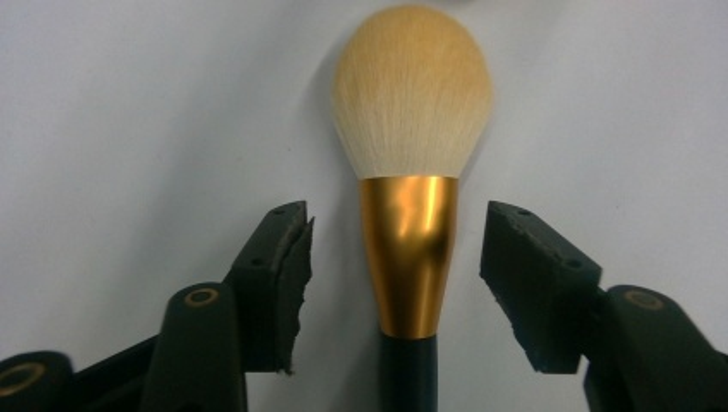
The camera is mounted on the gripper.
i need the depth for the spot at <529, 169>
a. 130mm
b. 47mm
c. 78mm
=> a
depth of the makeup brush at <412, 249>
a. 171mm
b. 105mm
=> b
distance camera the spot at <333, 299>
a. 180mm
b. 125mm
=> b
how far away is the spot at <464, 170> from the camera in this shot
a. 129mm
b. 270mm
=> a
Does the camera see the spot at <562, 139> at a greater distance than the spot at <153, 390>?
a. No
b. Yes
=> b
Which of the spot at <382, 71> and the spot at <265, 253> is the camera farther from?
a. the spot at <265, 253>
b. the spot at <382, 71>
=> b
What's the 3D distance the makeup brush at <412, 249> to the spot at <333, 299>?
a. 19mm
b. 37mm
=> b
